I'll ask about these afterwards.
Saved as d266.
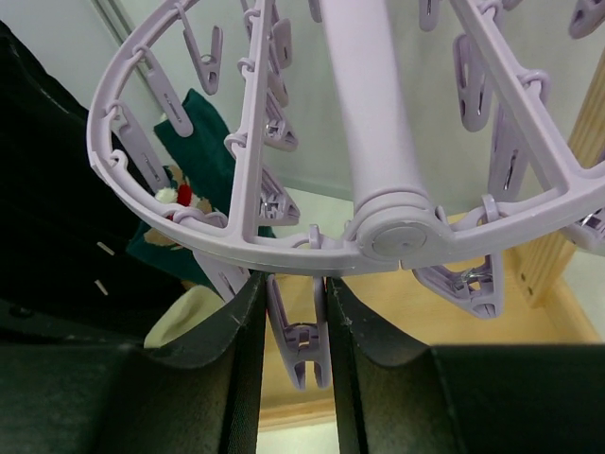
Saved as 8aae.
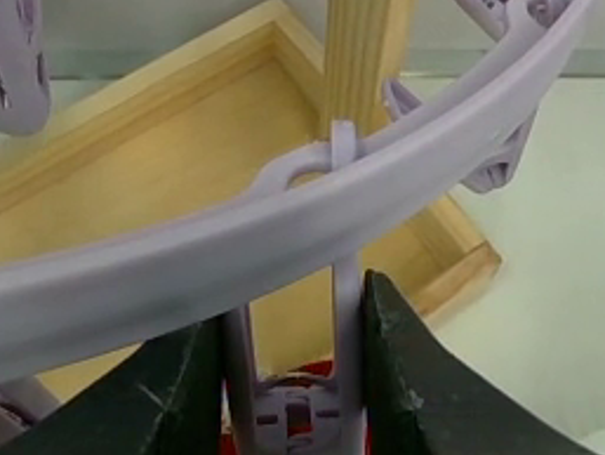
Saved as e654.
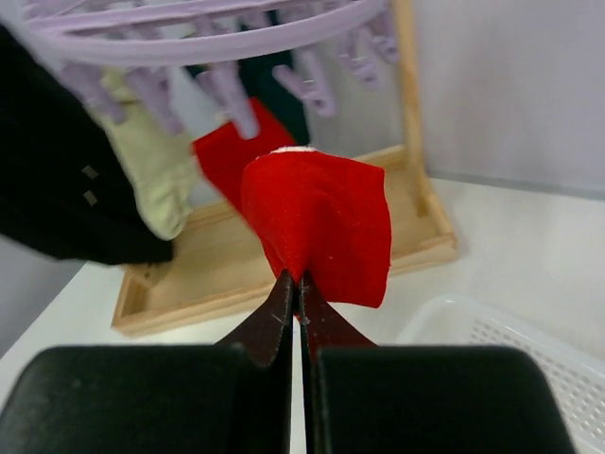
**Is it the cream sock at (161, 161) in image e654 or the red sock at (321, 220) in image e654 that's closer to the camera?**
The red sock.

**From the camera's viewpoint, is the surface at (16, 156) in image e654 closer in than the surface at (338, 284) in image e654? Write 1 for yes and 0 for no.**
0

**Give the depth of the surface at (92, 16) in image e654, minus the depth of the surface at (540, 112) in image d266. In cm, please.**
16.5 centimetres.

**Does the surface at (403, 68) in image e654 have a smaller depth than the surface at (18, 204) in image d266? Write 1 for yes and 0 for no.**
0

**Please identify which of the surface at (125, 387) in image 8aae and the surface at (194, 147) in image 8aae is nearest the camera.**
The surface at (125, 387) in image 8aae.

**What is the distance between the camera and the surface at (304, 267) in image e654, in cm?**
About 14.2 centimetres.

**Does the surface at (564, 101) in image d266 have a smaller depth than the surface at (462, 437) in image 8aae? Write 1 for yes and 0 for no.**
0

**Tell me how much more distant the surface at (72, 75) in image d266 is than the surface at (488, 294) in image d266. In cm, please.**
About 43.7 centimetres.

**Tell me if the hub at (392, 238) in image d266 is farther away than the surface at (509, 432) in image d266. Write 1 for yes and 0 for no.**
1

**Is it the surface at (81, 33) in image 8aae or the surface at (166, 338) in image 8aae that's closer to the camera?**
The surface at (166, 338) in image 8aae.

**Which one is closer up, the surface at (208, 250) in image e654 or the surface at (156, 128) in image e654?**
The surface at (156, 128) in image e654.

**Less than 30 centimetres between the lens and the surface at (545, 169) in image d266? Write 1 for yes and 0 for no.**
1

